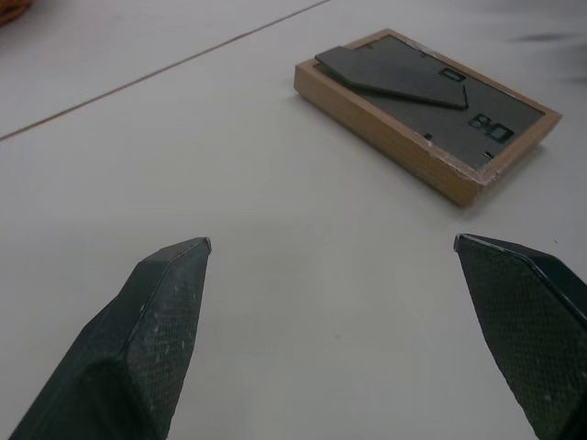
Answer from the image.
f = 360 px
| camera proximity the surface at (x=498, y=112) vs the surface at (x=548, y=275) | surface at (x=548, y=275) |
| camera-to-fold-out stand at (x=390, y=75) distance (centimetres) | 27.7 |
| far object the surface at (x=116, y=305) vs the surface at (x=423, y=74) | surface at (x=423, y=74) |
